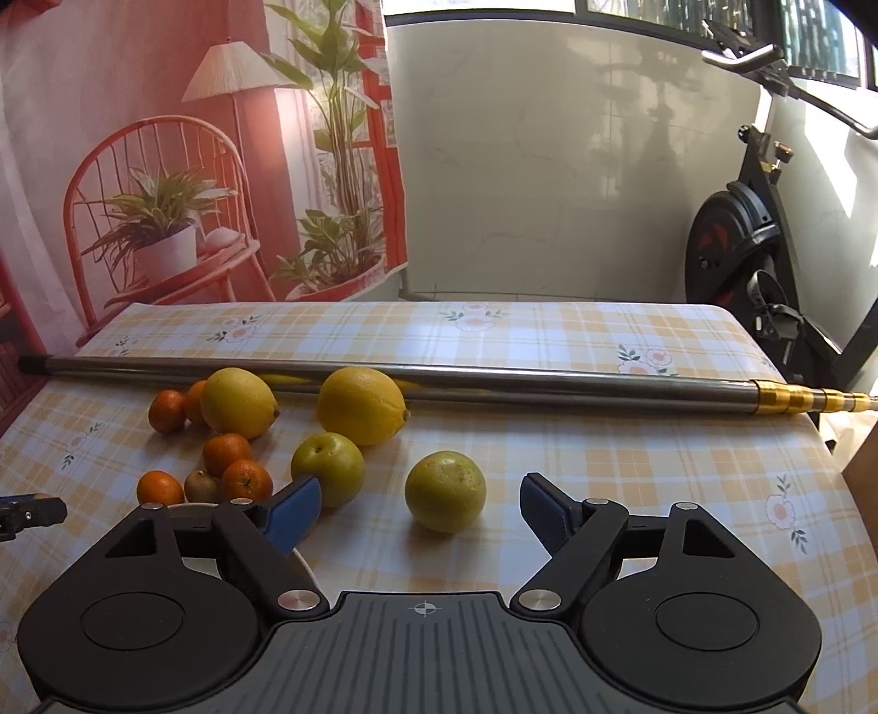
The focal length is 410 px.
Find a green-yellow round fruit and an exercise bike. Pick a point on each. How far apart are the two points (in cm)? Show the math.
Green-yellow round fruit: at (330, 457), depth ≈ 23.6 cm
Exercise bike: at (739, 261), depth ≈ 74.6 cm
Difference in the image plane ≈ 90.4 cm
Depth difference = 74.6 - 23.6 = 51.0 cm
Straight-line distance = √(difference in the image plane² + depth difference²) = √(90.4² + 51.0²) = 103.8 cm
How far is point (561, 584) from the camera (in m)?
0.062
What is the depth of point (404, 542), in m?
0.232
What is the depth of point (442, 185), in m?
1.209
